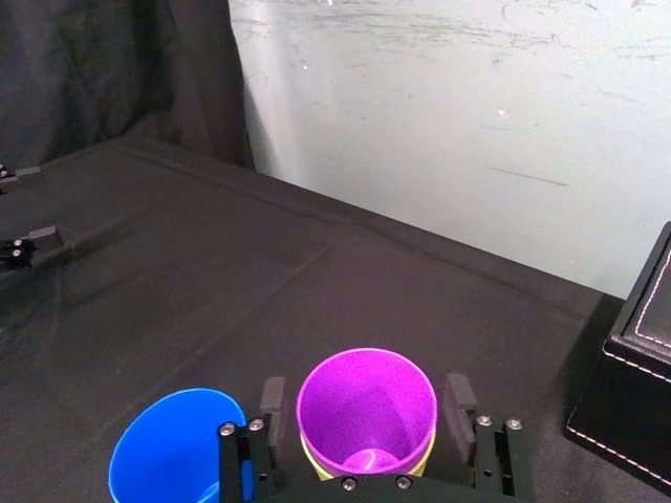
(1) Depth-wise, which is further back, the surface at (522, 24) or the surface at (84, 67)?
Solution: The surface at (84, 67).
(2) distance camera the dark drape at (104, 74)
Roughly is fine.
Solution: 28 inches.
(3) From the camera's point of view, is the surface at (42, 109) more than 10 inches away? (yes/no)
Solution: Yes.
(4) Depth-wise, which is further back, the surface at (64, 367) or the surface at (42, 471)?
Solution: The surface at (64, 367).
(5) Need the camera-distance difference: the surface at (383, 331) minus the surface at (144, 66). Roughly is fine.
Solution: -16 inches.
